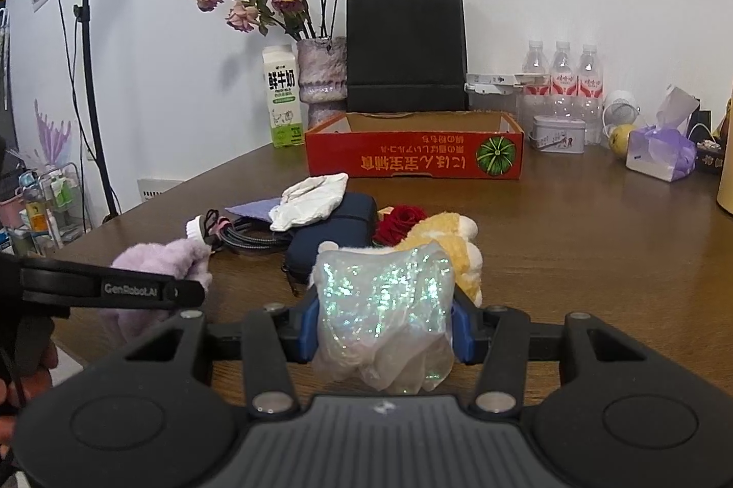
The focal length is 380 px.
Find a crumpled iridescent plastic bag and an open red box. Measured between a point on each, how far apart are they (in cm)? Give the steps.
Crumpled iridescent plastic bag: at (385, 318), depth ~ 11.0 cm
Open red box: at (416, 150), depth ~ 54.2 cm
Gap in the image plane ~ 11.8 cm
Depth gap = 54.2 - 11.0 = 43.2 cm
Total distance = sqrt(gap in the image plane**2 + depth gap**2) = sqrt(11.8**2 + 43.2**2) = 44.8 cm
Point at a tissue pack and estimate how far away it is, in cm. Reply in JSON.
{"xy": [661, 153], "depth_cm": 50.5}
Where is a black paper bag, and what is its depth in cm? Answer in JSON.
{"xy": [406, 48], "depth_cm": 73.1}
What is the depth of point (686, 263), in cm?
28.3
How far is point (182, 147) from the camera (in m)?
1.142
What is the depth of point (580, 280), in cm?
28.4
